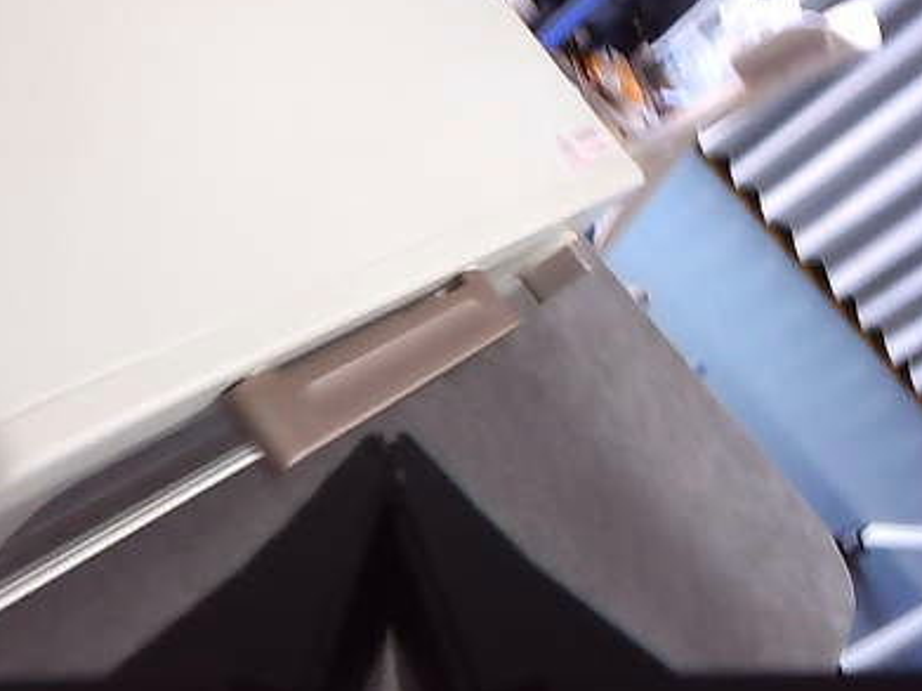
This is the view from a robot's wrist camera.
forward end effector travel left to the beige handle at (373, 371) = 19 cm
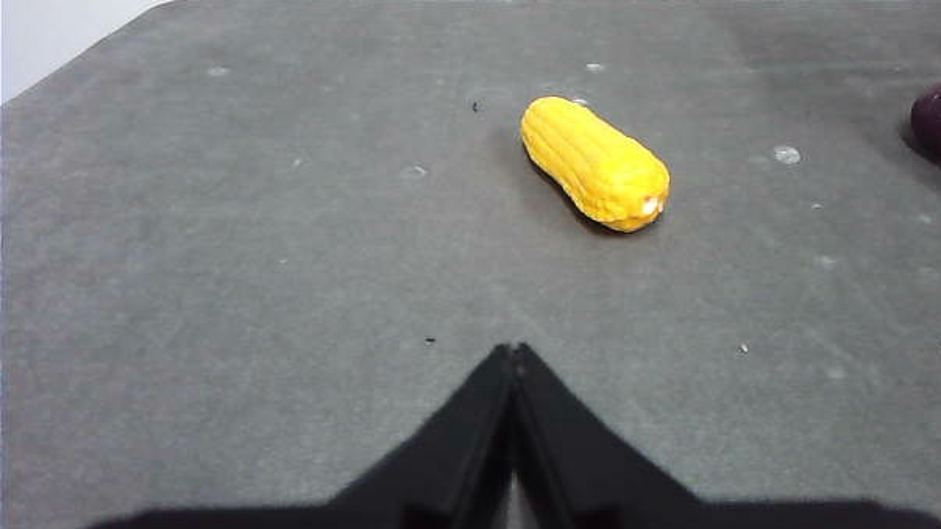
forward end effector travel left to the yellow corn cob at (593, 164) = 25 cm
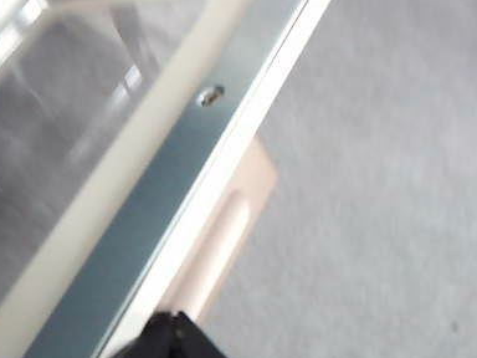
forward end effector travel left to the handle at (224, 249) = 3 cm
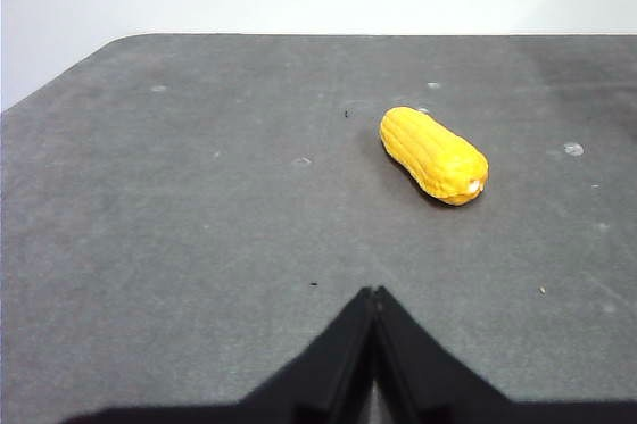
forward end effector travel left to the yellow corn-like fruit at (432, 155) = 25 cm
